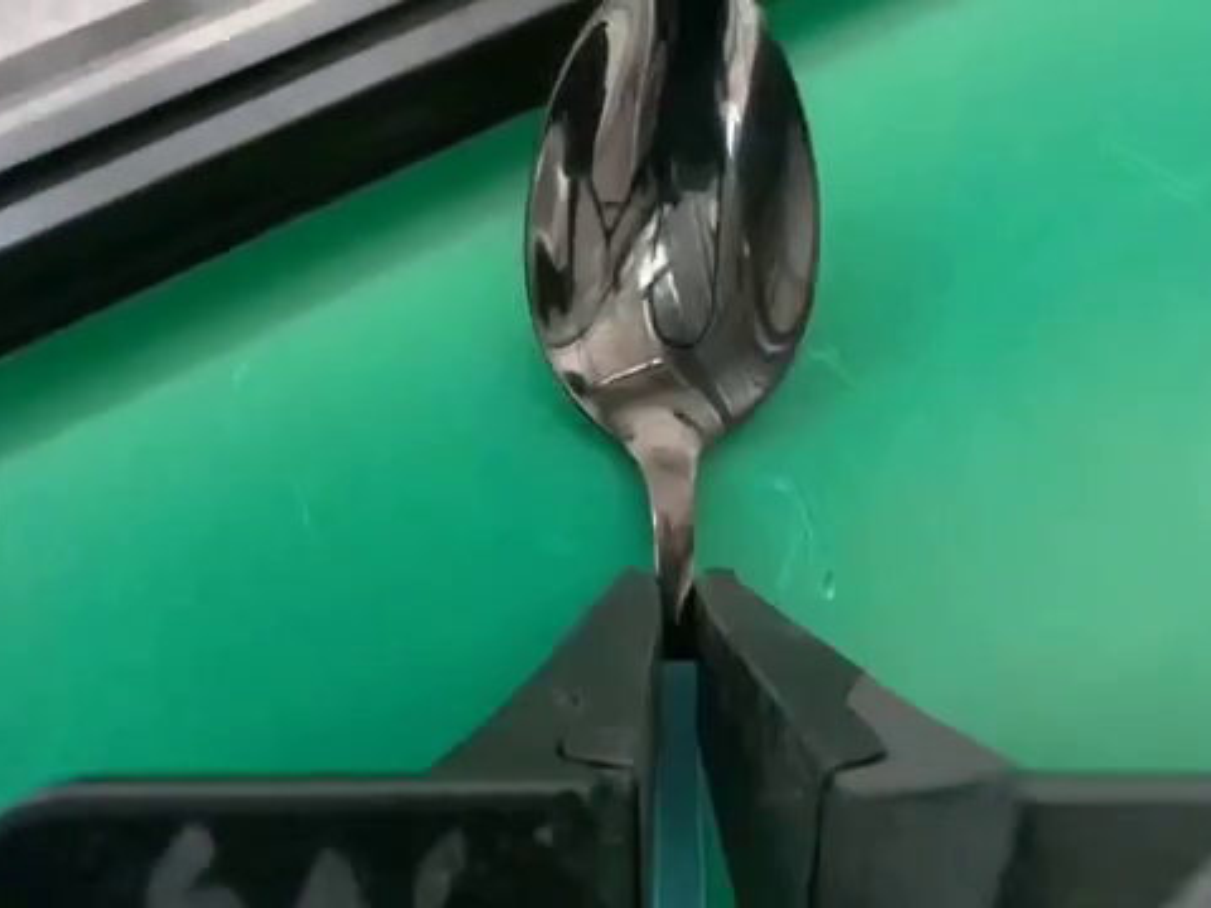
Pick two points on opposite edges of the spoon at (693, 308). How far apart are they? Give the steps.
Physical size ≈ 3.8 cm
Endpoints: (531, 308), (811, 308)
Size in the image = 811 - 531 = 280 px
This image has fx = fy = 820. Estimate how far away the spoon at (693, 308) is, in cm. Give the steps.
Distance from the camera = focal length · physical size / size in the image = 820 · 3.8 / 280 = 11.1 cm
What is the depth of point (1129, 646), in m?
0.108
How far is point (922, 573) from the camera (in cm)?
11.2
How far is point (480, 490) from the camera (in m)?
0.118
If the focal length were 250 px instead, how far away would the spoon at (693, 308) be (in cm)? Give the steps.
Distance from the camera = focal length · physical size / size in the image = 250 · 3.8 / 280 = 3.4 cm
